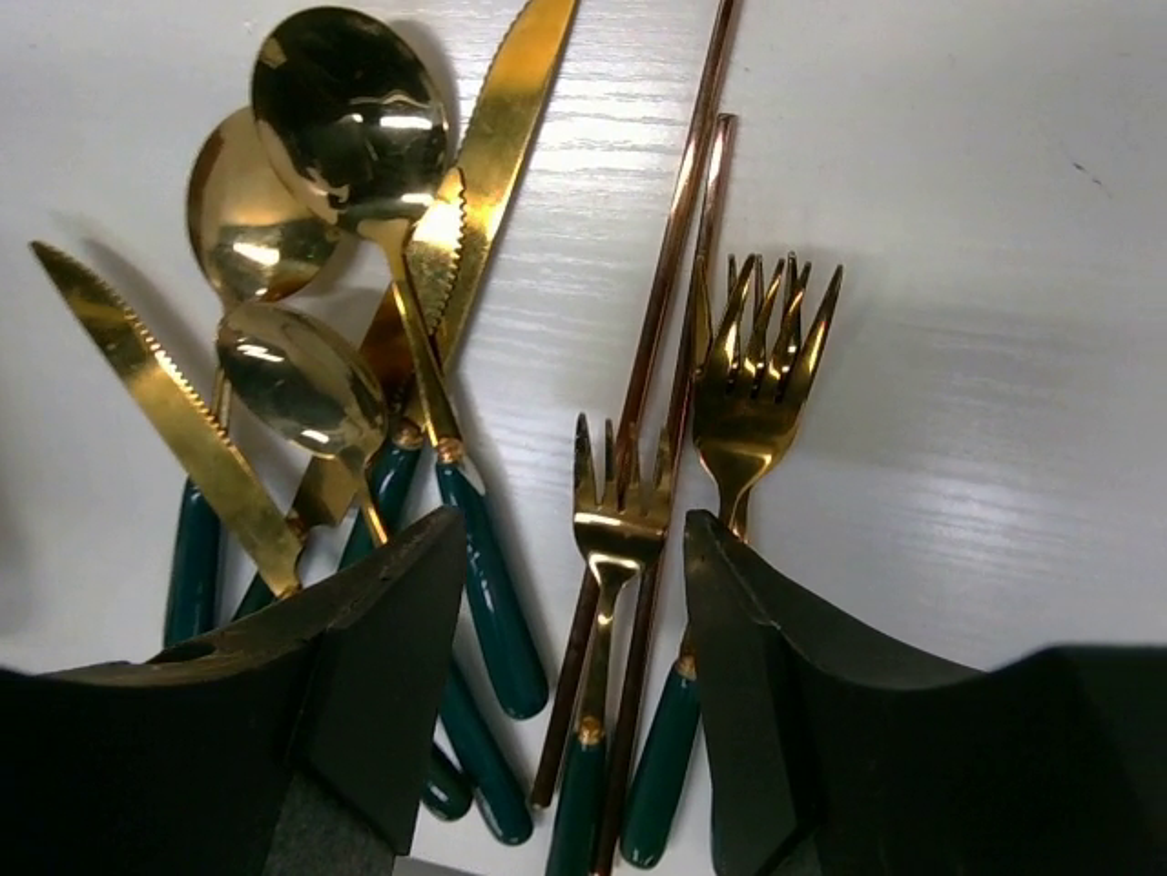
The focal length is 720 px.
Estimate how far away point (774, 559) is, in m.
0.179
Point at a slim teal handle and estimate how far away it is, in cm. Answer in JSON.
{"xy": [192, 603], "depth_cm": 21.9}
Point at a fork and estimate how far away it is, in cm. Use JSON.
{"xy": [622, 524], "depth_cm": 17.4}
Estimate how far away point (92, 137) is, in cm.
18.0
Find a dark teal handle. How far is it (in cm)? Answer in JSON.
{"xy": [516, 674], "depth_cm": 20.0}
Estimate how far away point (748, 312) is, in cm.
15.6
